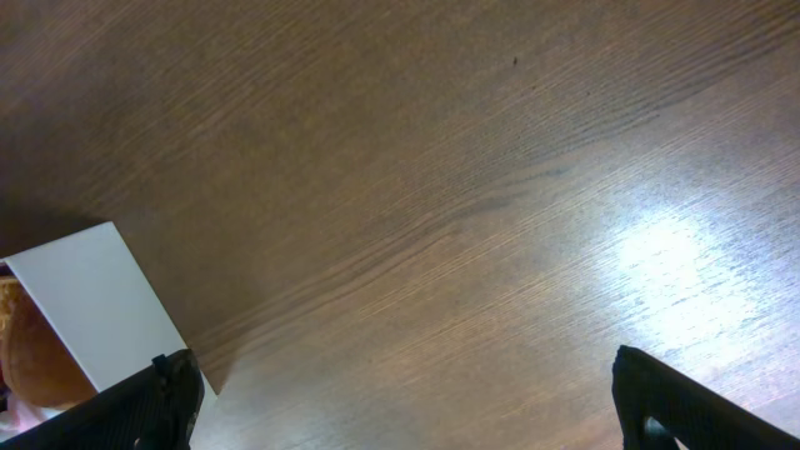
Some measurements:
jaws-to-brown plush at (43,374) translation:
26.9 cm to the left, 15.9 cm down and 15.6 cm forward
